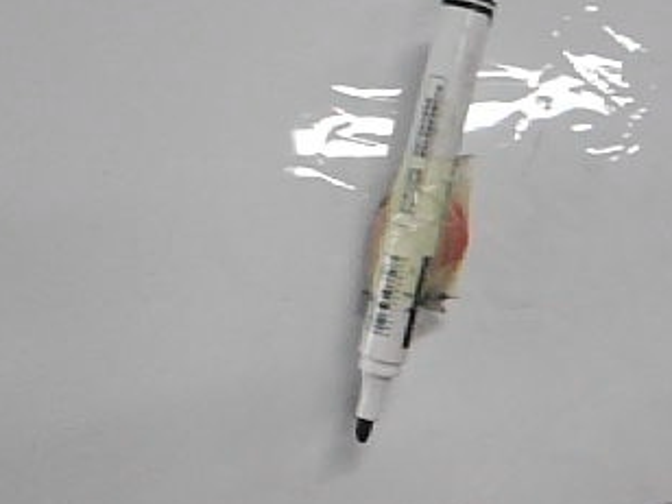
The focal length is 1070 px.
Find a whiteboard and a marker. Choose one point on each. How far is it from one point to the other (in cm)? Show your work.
Whiteboard: pixel (99, 64), depth ≈ 30.7 cm
Marker: pixel (417, 201), depth ≈ 31.0 cm
Offset across the image ≈ 9.8 cm
Depth offset = 31.0 − 30.7 = 0.3 cm
Total distance = √(offset across the image² + depth offset²) = √(9.8² + 0.3²) = 9.8 cm
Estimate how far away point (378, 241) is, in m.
0.319
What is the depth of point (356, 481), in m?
0.336
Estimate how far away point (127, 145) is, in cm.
31.1
